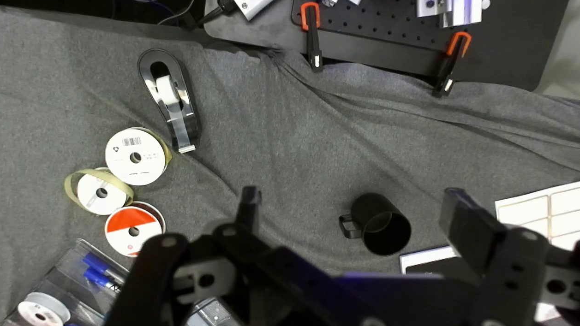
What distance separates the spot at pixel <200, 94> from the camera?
58.0 centimeters

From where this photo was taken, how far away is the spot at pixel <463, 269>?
68.9 centimeters

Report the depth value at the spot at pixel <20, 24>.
54.3 centimeters

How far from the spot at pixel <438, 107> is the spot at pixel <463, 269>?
34.2 centimeters

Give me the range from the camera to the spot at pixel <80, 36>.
55.2 centimeters

